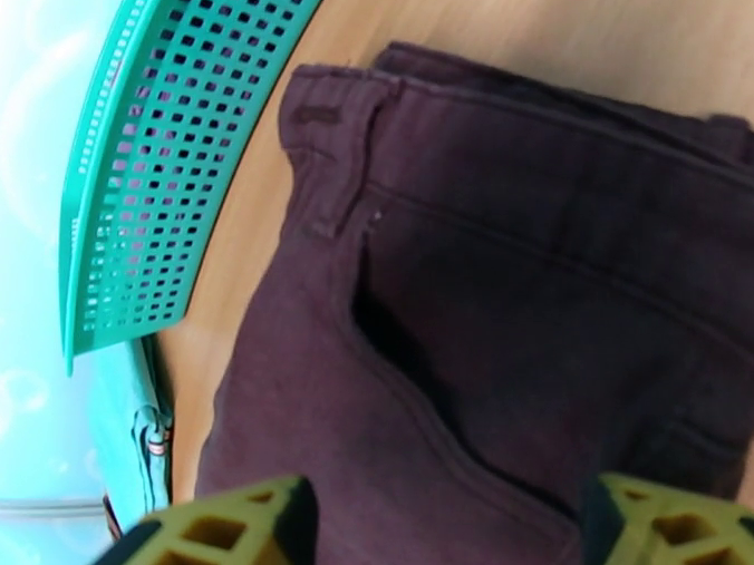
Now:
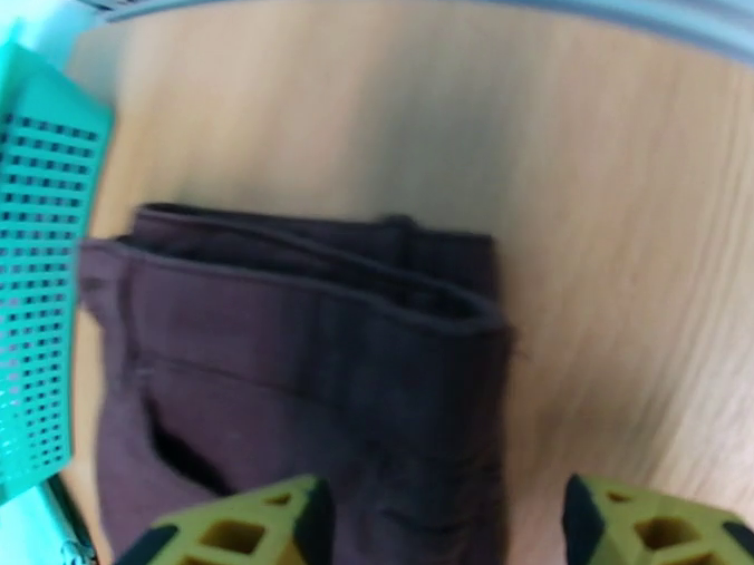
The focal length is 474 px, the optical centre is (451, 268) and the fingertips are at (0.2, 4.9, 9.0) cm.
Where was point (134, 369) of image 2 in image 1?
[356, 213]
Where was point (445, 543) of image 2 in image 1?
[733, 464]
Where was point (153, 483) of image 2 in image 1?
[328, 354]
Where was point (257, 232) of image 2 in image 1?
[558, 95]
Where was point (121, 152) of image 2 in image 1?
[334, 13]
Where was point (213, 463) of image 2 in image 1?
[421, 340]
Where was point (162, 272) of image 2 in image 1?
[448, 104]
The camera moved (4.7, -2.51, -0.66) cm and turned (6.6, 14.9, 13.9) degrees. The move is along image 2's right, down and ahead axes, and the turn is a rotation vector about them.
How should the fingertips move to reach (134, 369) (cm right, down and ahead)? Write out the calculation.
Match in image 1: (356, 213)
Lens distortion: too large to triangulate
Estimated depth ≈ 13.0 cm
Right of the camera ≈ -10.9 cm
Down from the camera ≈ 3.5 cm
From the fingertips = (right, down, depth) − fingertips = (-10.9, 3.5, 13.0) − (0.2, 4.9, 9.0) = (-11.1, -1.4, 4.0) cm
Between the fingers? no
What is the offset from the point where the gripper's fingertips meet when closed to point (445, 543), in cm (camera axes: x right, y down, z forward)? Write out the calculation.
Match in image 1: (733, 464)
Lens distortion: too large to triangulate
Estimated depth ≈ 9.4 cm
Right of the camera ≈ -0.1 cm
Down from the camera ≈ 6.3 cm
From the fingertips = (right, down, depth) − fingertips = (-0.1, 6.3, 9.4) − (0.2, 4.9, 9.0) = (-0.3, 1.4, 0.4) cm
Between the fingers? maybe
